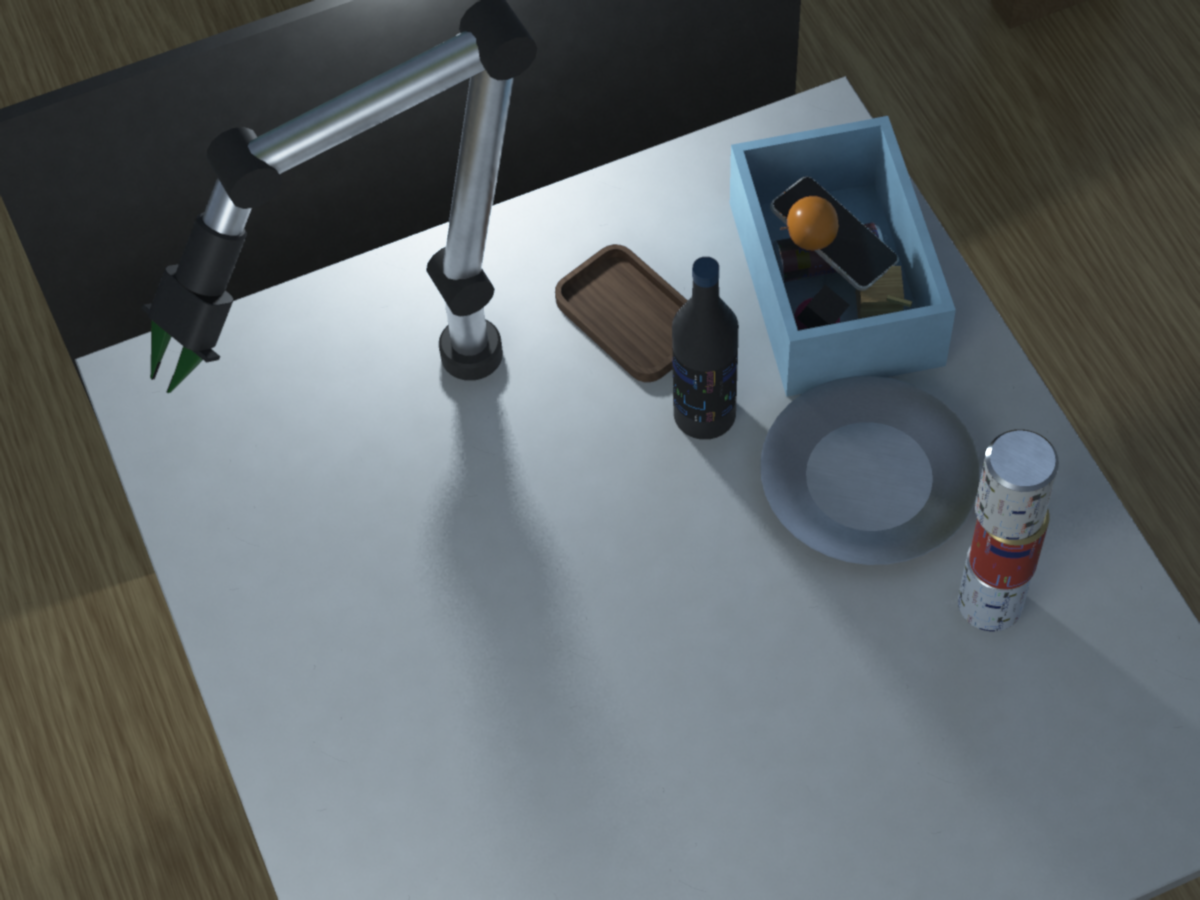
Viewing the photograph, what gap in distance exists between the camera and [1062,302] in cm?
377.2

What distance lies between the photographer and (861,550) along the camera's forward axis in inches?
102.45

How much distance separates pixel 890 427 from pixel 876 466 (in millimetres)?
58

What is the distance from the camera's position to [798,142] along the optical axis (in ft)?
9.14

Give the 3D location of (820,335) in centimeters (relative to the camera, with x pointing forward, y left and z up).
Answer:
(263.2, -25.8, 13.4)

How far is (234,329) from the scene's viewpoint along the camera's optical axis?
2812mm

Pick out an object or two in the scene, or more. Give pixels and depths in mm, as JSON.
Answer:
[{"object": "block", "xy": [823, 309], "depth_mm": 2680}, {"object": "can", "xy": [1016, 484], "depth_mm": 2279}]

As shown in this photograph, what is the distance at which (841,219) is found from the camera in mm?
2778

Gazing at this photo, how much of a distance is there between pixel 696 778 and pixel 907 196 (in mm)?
763

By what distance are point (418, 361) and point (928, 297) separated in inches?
24.70

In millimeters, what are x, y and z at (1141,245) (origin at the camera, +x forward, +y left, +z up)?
(3827, -920, 347)

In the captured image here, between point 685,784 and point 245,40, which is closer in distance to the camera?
point 685,784

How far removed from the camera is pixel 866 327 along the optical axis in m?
2.64

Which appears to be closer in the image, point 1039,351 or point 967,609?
point 967,609

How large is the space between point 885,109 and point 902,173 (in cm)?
128.4

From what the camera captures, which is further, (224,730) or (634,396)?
(634,396)

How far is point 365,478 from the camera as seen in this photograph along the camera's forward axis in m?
2.69

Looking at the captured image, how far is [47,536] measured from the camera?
360.9 centimetres
